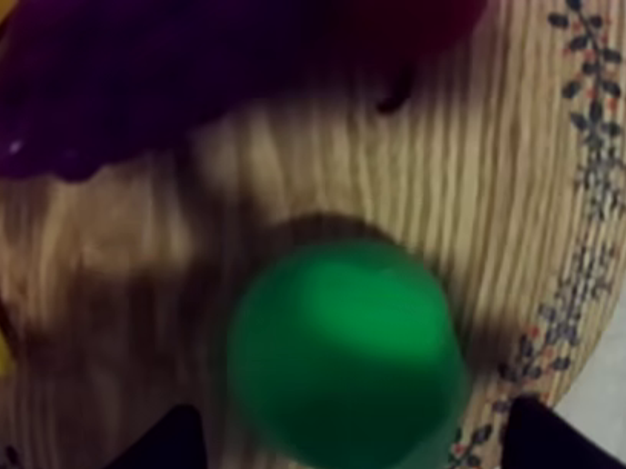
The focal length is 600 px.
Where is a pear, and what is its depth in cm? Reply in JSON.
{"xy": [344, 356], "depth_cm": 14.3}
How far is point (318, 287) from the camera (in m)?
0.15
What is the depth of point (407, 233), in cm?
20.0
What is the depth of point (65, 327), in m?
0.20
